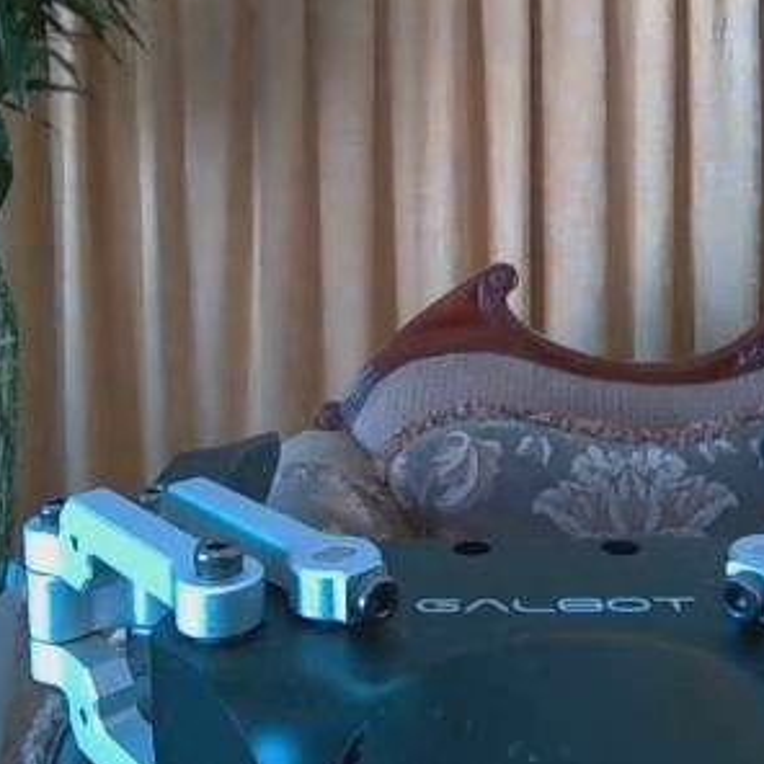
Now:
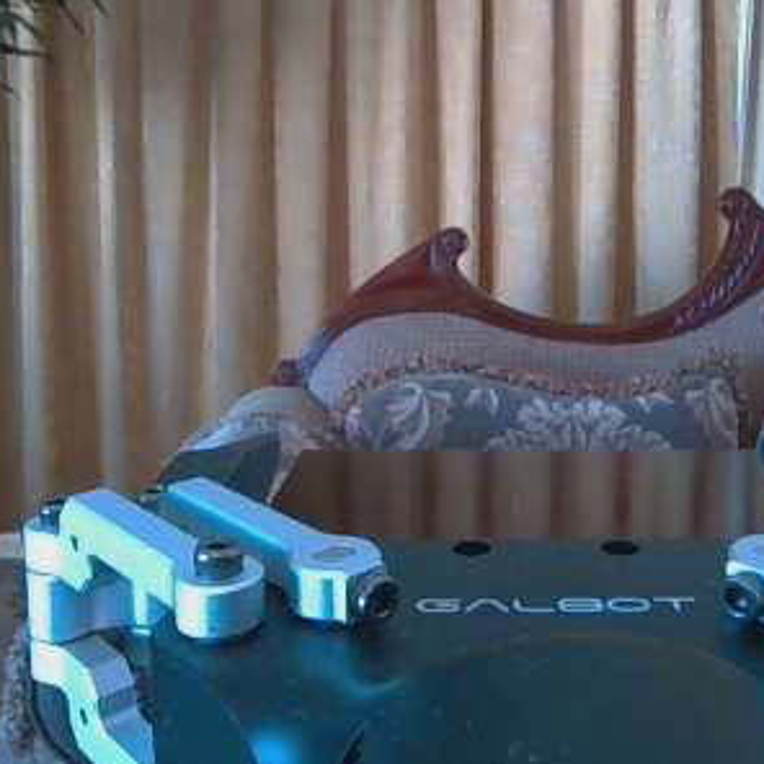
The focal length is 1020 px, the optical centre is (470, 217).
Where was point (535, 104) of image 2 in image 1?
[587, 130]
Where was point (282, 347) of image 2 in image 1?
[326, 389]
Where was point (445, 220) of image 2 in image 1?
[494, 255]
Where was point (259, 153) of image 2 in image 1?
[302, 184]
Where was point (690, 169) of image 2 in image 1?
[751, 197]
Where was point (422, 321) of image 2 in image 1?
[469, 362]
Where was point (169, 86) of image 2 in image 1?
[211, 118]
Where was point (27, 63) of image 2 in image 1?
[67, 98]
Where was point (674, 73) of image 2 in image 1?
[733, 95]
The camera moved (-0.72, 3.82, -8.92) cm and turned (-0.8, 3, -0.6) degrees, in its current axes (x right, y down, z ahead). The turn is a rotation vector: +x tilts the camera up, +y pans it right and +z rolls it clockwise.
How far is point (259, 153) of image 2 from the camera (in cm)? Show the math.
Match in image 1: (302, 184)
Lens distortion: small
Without the rotation = (302, 184) rotated by (0.8, -3, 0.6) degrees = (247, 167)
Disparity in y = 167 - 153 = 14 px
Pixels from centre = 167 - 217 = -50 px
Depth = (focal length * move down - pixels from centre * move ahead) / disparity = (1020 * 3.82 - (-50) * (-8.92)) / 14 = (3896.4 - 446) / 14 = 3450.4 / 14 = 246.5 cm
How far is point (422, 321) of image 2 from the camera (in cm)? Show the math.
Match in image 1: (469, 362)
Lens distortion: small
Without the rotation = (469, 362) rotated by (0.8, -3, 0.6) degrees = (414, 347)
Disparity in y = 347 - 321 = 26 px
Pixels from centre = 347 - 217 = 130 px
Depth = (focal length * move down - pixels from centre * move ahead) / disparity = (1020 * 3.82 - 130 * (-8.92)) / 26 = (3896.4 - (-1159.6)) / 26 = 5056 / 26 = 194.5 cm
